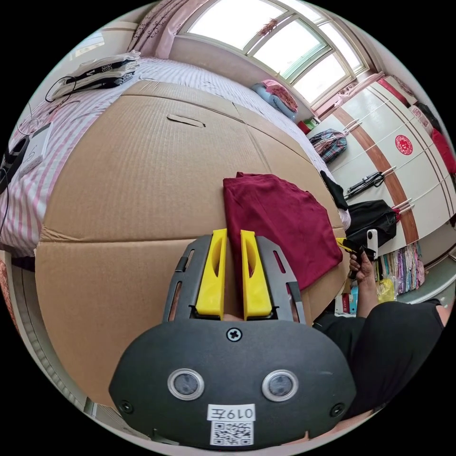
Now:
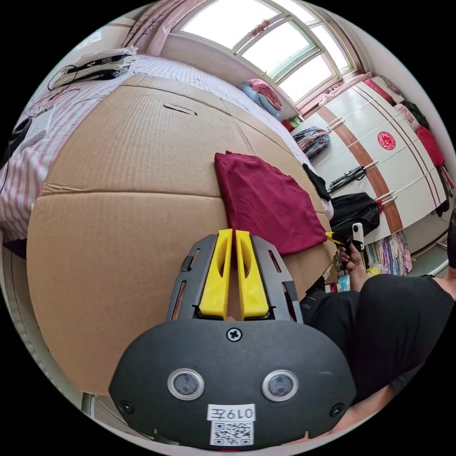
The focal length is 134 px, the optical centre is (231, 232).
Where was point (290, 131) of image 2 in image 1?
[307, 133]
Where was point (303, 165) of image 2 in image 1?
[321, 172]
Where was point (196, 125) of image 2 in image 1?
[204, 140]
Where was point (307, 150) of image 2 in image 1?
[324, 154]
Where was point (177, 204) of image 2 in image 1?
[179, 252]
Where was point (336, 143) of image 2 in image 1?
[354, 146]
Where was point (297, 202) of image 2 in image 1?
[314, 224]
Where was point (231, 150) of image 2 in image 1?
[242, 169]
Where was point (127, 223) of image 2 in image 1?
[127, 279]
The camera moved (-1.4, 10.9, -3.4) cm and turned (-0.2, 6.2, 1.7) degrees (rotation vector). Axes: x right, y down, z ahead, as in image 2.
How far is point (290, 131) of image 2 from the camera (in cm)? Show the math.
Match in image 1: (307, 133)
Lens distortion: too large to triangulate
Estimated depth ≈ 338.2 cm
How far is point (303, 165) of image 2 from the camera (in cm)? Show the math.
Match in image 1: (321, 172)
Lens distortion: too large to triangulate
Estimated depth ≈ 152.8 cm
